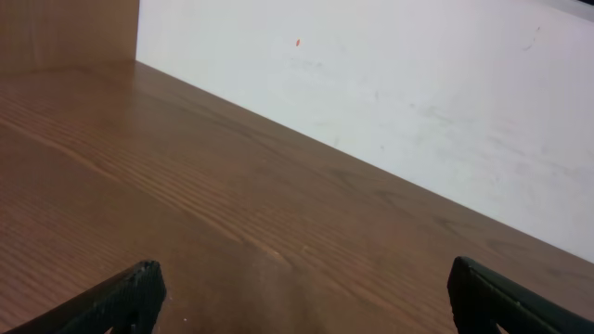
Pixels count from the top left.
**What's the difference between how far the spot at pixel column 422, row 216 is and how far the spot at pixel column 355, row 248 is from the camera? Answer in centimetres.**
About 12 cm

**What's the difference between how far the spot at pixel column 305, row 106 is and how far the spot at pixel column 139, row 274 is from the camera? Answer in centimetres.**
About 53 cm

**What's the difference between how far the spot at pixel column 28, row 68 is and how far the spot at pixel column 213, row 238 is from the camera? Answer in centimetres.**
About 17 cm

